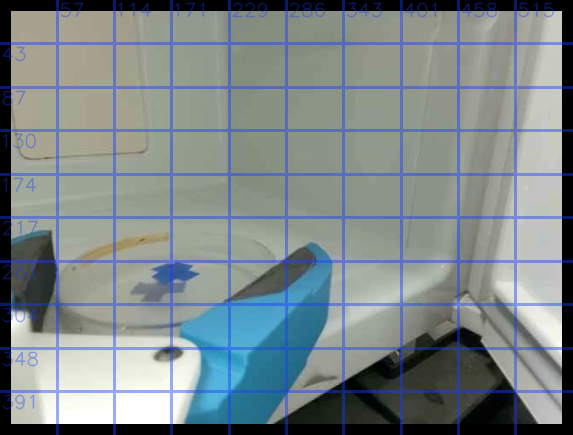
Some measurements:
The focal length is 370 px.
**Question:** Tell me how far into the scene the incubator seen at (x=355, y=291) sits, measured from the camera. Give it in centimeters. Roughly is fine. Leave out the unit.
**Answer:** 19

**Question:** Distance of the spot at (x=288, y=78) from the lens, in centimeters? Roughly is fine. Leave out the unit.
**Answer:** 31

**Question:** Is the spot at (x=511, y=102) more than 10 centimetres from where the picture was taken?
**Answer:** Yes

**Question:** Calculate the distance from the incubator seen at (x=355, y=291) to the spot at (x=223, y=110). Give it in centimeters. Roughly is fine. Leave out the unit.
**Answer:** 28

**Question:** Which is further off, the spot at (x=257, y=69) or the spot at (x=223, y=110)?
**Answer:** spot at (x=223, y=110)

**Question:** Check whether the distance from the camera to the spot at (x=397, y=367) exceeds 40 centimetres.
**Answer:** No

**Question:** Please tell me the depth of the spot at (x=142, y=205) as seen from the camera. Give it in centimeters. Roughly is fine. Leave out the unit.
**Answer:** 33

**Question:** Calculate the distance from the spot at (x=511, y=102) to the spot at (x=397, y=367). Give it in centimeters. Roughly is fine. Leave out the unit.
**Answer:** 14

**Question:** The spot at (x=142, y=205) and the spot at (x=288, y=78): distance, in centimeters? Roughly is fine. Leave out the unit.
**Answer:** 17

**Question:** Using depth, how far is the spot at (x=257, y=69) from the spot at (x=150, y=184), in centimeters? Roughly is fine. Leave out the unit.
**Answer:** 15

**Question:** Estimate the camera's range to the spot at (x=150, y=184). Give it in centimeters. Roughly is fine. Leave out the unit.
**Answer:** 38

